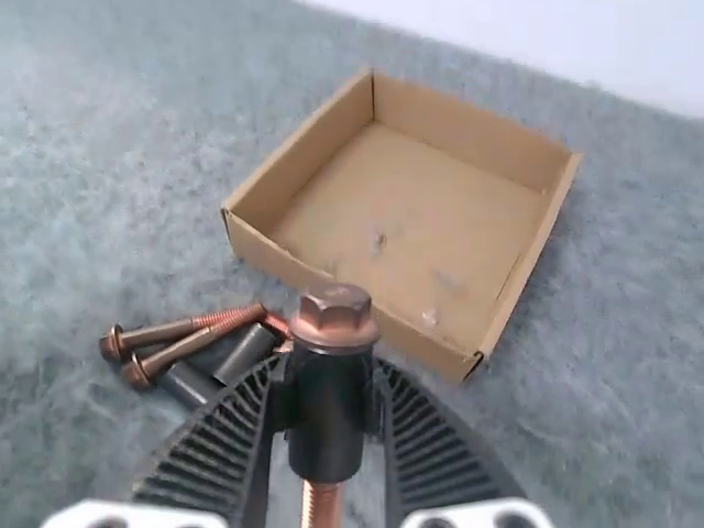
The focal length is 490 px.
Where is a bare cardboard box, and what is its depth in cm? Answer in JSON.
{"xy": [411, 195], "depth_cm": 33.6}
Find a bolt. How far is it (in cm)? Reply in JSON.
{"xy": [140, 373], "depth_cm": 23.8}
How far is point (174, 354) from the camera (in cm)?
25.0
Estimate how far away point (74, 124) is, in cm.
35.9
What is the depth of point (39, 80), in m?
0.390
